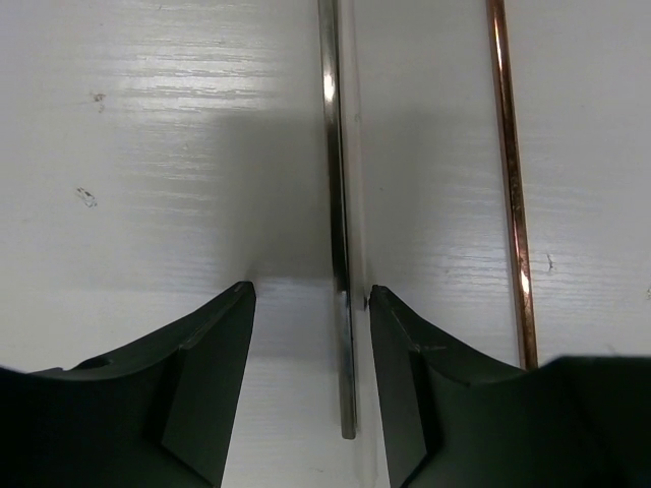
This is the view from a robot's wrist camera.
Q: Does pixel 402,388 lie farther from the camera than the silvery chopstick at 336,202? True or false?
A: false
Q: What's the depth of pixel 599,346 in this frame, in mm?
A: The distance between the lens and pixel 599,346 is 172 mm.
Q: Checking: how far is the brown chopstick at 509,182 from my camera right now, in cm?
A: Measured from the camera, the brown chopstick at 509,182 is 13.7 cm away.
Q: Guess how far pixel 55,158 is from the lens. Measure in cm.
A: The depth of pixel 55,158 is 12.8 cm.
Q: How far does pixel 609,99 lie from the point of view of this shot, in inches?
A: The z-distance from the camera to pixel 609,99 is 5.0 in.
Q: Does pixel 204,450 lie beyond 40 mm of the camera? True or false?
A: true
